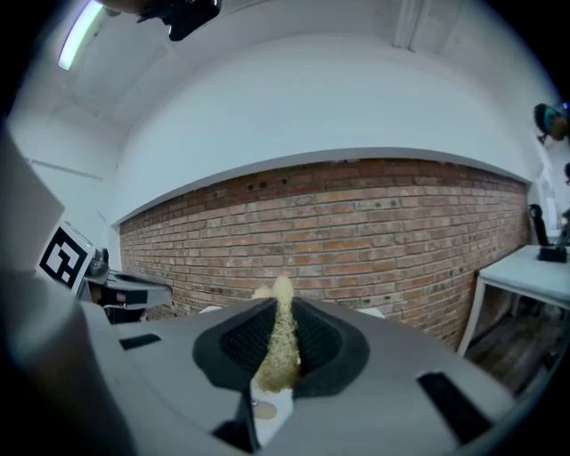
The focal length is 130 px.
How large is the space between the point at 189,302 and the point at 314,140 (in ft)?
4.110

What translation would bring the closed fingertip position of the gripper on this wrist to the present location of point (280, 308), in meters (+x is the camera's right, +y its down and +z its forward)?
(0.002, 0.015, 0.001)

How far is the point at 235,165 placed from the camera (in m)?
0.581

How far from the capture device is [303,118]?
524mm

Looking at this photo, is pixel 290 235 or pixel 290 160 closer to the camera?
pixel 290 160

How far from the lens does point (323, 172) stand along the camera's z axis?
0.630 metres

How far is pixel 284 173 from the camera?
67.2cm

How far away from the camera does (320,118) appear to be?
50.8 centimetres

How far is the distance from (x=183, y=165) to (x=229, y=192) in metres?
0.359

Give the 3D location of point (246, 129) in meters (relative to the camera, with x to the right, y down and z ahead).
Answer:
(-0.205, -0.516, 0.582)

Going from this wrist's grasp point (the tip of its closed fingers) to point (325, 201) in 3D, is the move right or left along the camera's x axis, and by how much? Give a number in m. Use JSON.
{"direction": "right", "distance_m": 0.196}

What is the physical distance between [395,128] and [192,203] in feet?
4.058

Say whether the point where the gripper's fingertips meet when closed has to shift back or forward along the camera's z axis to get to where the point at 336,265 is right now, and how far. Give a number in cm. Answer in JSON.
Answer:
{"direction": "forward", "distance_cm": 49.1}

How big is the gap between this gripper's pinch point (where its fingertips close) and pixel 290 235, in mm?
545

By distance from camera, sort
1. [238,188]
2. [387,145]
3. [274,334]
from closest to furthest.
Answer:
1. [274,334]
2. [387,145]
3. [238,188]

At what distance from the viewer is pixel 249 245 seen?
69.2cm

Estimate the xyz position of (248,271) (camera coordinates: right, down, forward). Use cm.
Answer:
(-19.8, 22.0, 68.6)

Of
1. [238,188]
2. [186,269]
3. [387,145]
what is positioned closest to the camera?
[387,145]

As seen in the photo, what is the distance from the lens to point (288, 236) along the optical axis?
0.652 m

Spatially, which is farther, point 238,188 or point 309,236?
point 238,188

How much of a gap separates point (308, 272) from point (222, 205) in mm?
611

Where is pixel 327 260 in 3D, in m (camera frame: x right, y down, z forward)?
(0.193, 0.144, 0.608)

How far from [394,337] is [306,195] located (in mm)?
643

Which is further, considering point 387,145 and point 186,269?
point 186,269

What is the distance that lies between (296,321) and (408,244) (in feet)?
2.391

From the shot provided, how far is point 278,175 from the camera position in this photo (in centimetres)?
67.8

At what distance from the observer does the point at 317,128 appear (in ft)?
1.670
